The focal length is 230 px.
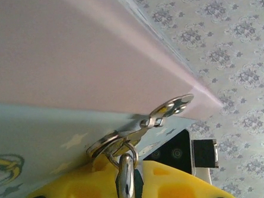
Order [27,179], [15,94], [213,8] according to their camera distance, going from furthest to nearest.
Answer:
[213,8] → [27,179] → [15,94]

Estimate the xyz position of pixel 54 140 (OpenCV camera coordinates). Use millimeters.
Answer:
(-20, 11, 61)

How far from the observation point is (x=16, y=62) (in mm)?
39

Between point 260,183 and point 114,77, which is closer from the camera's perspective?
point 114,77

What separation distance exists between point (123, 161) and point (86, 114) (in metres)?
0.017

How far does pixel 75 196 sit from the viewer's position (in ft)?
0.231

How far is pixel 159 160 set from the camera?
0.557 feet

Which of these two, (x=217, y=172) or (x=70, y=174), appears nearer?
(x=70, y=174)

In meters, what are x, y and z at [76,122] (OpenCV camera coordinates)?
(-0.014, 0.006, 0.061)

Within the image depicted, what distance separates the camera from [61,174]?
0.256ft

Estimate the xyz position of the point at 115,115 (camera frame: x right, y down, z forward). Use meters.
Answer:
(-0.005, 0.005, 0.070)

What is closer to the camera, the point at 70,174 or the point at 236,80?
the point at 70,174

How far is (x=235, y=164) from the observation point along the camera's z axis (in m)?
0.606

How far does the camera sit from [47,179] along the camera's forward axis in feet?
0.247

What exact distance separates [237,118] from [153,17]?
0.329m

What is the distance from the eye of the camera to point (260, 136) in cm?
59.7

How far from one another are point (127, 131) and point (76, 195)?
0.026 meters

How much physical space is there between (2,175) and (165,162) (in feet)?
0.408

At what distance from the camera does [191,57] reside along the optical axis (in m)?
0.583

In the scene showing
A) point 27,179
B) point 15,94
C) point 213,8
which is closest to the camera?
point 15,94

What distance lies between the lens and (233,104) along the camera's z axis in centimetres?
58.9

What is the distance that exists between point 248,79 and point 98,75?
0.609 metres
